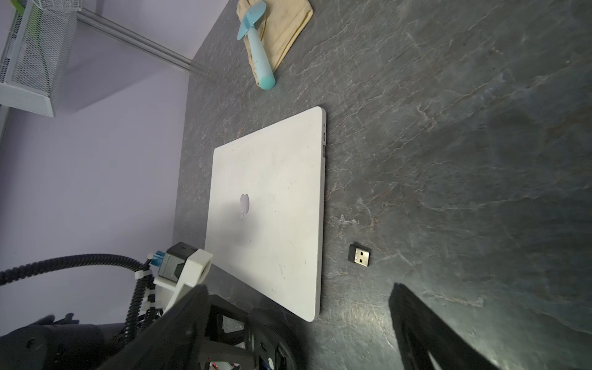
Suppose the frame were flipped horizontally; would the laptop @ (265, 205) then be leftward of the black receiver @ (359, 254)?
no

Mirror the photo across its vertical centre line. From the black receiver @ (359, 254), which way is the laptop @ (265, 205) now, left or right?
right

